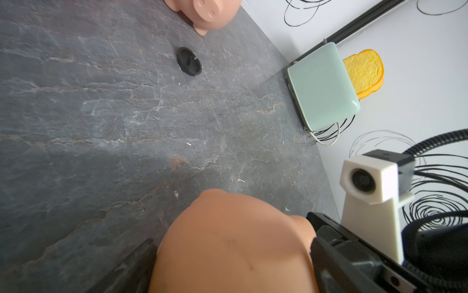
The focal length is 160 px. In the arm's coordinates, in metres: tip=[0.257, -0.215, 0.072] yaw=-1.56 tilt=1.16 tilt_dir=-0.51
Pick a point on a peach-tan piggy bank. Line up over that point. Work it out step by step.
Peach-tan piggy bank: pixel (210, 14)
Spot straight below the gripper: (232, 241)
Gap right in the picture ≈ -0.010 m
Gap up in the picture ≈ 0.238 m
Picture right, in the arm's axes = (cos(yaw), sin(yaw)) = (cos(-1.56), sin(-1.56)) = (0.011, -1.000)
Picture up, in the arm's axes = (-sin(yaw), cos(yaw)) = (1.000, 0.011)
Move = gap right × picture right + gap up × picture up = -0.010 × (0.011, -1.000) + 0.238 × (1.000, 0.011) = (0.238, 0.013) m
Target = tip + move = (0.257, -0.215) + (0.238, 0.013) = (0.495, -0.202) m
Length of the move = √(0.238² + 0.013²) = 0.238 m
Lined up to begin with (within 0.02 m)? 0.238 ≥ 0.02, so no
